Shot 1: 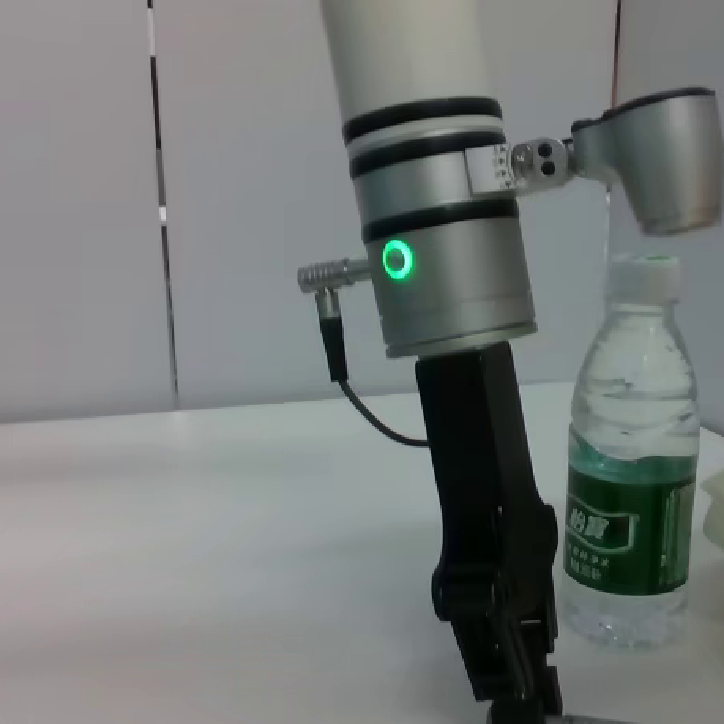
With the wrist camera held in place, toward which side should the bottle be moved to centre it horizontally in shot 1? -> left
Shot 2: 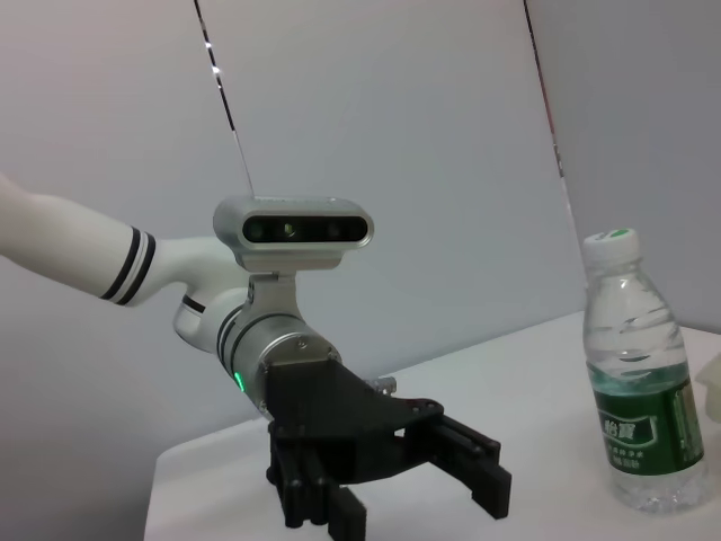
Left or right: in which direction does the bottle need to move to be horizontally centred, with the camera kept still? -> left
